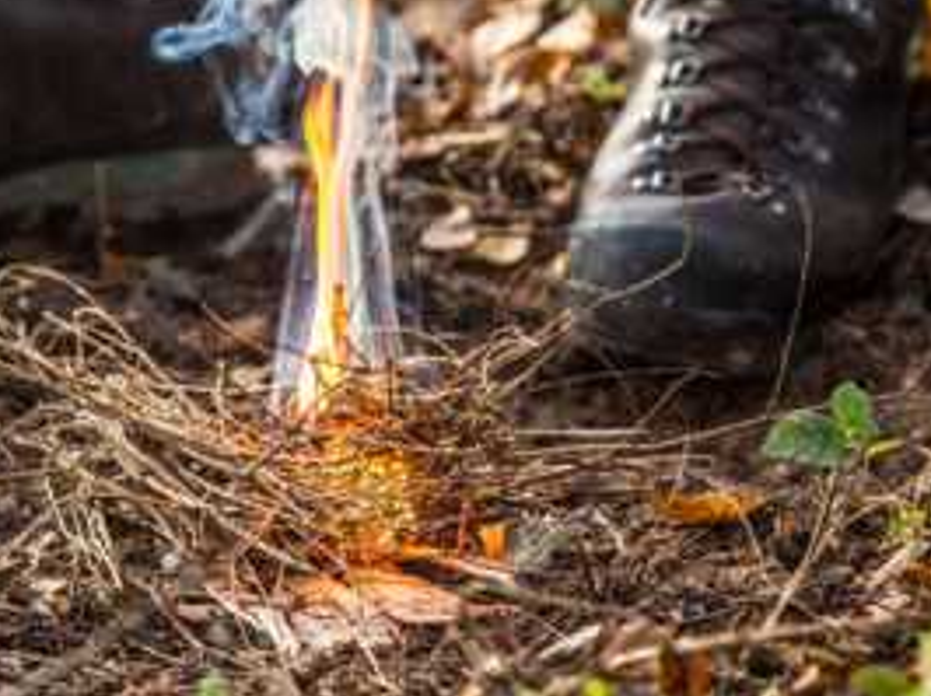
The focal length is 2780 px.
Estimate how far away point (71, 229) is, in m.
1.241
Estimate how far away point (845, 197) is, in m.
1.141
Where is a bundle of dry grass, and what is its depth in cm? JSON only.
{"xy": [222, 438], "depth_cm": 97.9}
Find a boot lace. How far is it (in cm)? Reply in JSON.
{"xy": [750, 78], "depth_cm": 115.3}
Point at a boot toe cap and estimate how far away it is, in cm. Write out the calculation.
Position in the image: (684, 288)
Edge pixels: (572, 260), (792, 316)
Span in the image = sqrt((792 - 572)^2 + (316 - 260)^2) = 227 px
Real span: about 8.9 cm
Distance = focal length * real span / span in the image = 2780 * 8.9 / 227 = 109.0 cm
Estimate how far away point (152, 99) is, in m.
1.226
